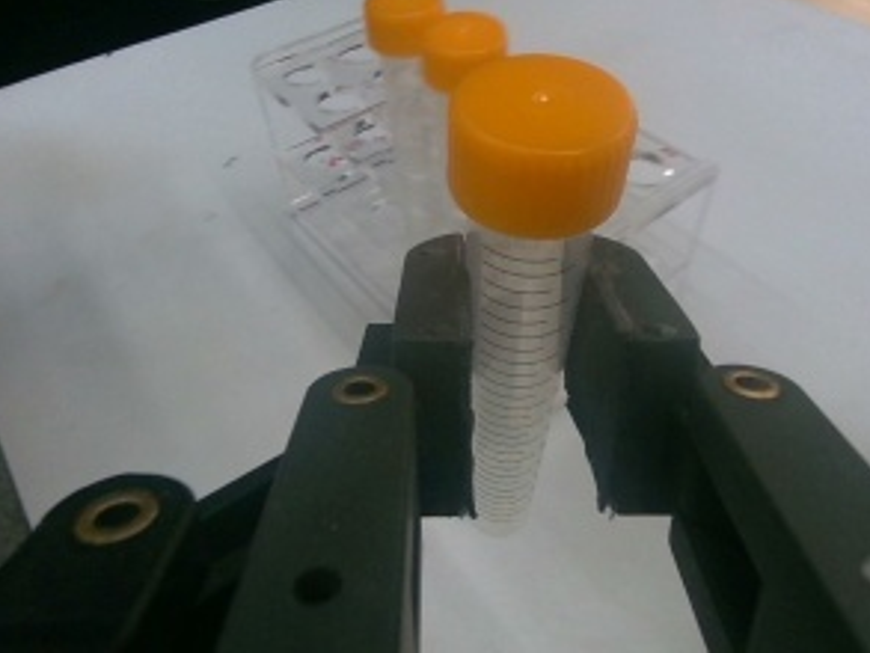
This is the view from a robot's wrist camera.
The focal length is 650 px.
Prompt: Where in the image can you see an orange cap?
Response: (541, 149)

